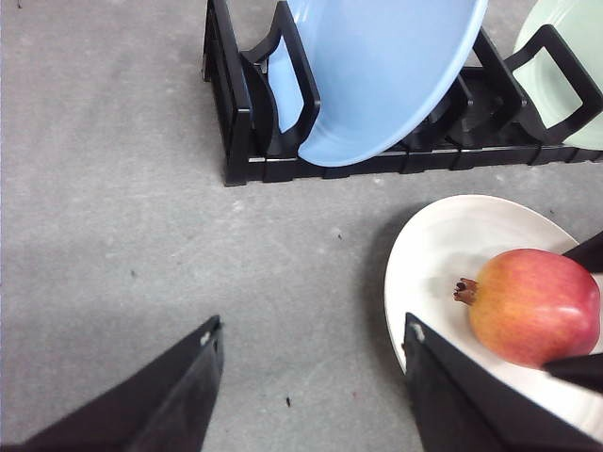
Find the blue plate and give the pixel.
column 377, row 75
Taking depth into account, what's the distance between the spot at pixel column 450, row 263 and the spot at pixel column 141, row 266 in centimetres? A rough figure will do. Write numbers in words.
Twenty-three centimetres
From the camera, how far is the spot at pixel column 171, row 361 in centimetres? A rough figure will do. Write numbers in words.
Ten centimetres
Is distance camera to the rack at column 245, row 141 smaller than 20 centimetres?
No
